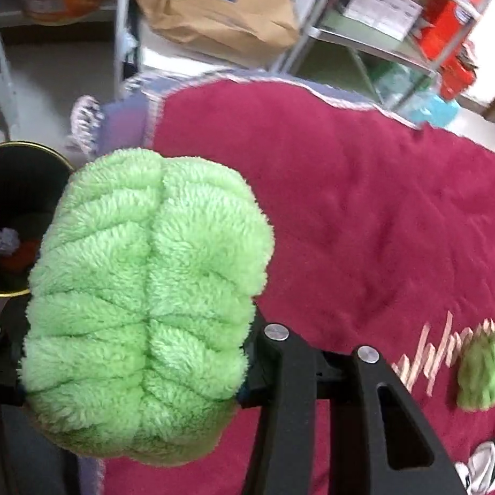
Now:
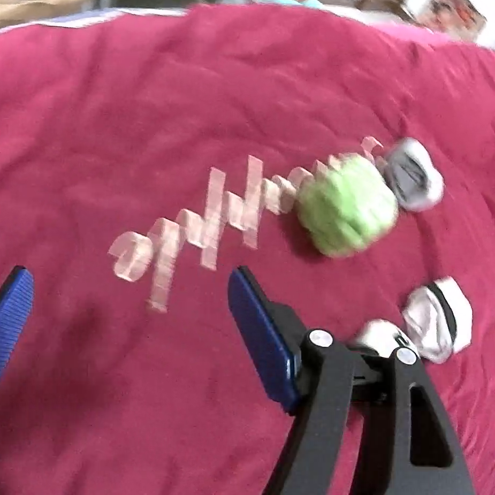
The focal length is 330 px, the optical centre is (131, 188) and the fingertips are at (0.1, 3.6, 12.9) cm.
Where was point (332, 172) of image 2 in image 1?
out of view
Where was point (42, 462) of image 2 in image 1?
out of view
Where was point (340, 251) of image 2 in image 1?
[470, 408]
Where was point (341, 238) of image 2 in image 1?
[479, 400]
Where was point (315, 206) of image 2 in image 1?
[477, 371]
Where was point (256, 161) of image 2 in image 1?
[450, 316]
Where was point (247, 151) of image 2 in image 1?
[447, 305]
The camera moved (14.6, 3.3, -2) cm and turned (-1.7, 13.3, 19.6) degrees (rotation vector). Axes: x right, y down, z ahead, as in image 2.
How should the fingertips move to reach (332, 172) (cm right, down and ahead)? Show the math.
Same point in image 1: out of view, so can't triangulate
Estimated depth ≈ 19.4 cm
Right of the camera ≈ 13.6 cm
Down from the camera ≈ -1.1 cm
Offset = (right, down, depth) − fingertips = (13.6, -1.1, 19.4) − (0.1, 3.6, 12.9) = (13.5, -4.7, 6.5) cm
Would the fingertips close on that exact spot? no
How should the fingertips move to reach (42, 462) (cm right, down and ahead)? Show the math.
Same point in image 1: out of view, so can't triangulate
Estimated depth ≈ 13.3 cm
Right of the camera ≈ -5.1 cm
Down from the camera ≈ 15.5 cm
Offset = (right, down, depth) − fingertips = (-5.1, 15.5, 13.3) − (0.1, 3.6, 12.9) = (-5.2, 11.9, 0.4) cm
Would the fingertips close on that exact spot? no
